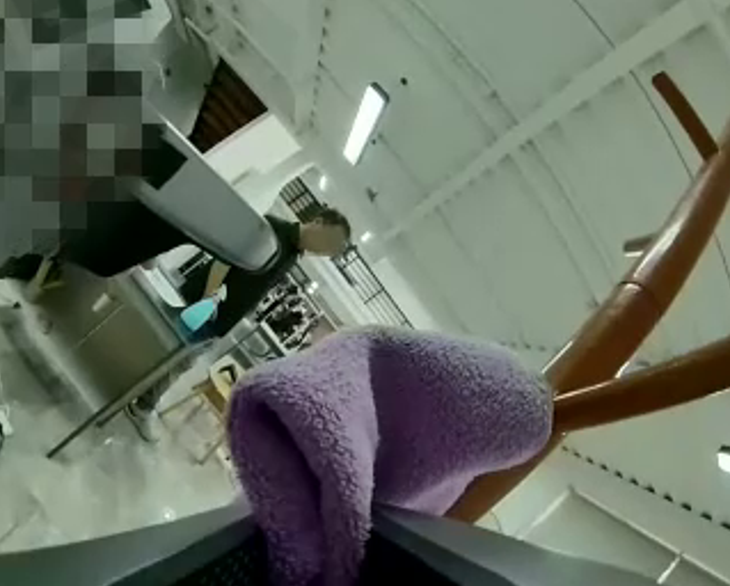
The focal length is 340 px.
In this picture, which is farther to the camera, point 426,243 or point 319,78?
point 426,243

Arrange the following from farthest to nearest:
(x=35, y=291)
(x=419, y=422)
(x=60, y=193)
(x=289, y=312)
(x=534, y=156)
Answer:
(x=289, y=312)
(x=534, y=156)
(x=35, y=291)
(x=60, y=193)
(x=419, y=422)

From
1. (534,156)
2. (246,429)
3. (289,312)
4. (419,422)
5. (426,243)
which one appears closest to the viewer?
(246,429)

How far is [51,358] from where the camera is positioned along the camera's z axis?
113.3 cm

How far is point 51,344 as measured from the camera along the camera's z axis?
3.716 feet

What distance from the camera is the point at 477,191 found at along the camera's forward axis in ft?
8.863

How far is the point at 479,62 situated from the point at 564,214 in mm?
1054

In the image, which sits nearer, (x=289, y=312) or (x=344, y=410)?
(x=344, y=410)

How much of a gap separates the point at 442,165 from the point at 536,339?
1.895m

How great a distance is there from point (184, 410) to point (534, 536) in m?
4.051

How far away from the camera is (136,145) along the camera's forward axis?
5.05 inches

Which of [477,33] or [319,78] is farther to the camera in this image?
[319,78]

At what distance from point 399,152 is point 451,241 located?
1.016 meters

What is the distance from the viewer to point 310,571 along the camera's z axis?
7.6 centimetres

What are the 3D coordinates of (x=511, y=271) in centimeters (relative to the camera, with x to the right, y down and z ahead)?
(129.3, -20.7, 298.9)

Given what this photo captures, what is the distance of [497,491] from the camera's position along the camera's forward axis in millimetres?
147

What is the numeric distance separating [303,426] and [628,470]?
175.09 inches

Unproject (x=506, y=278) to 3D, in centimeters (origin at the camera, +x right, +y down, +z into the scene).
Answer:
(130.1, -15.2, 310.7)

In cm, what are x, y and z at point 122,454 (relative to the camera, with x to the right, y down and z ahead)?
(-116.9, 76.3, 130.9)

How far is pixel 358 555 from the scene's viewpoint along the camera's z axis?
7.7 centimetres

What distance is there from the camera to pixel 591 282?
7.330 feet

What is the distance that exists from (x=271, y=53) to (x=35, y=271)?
383.4cm

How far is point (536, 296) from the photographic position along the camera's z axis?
2876 mm
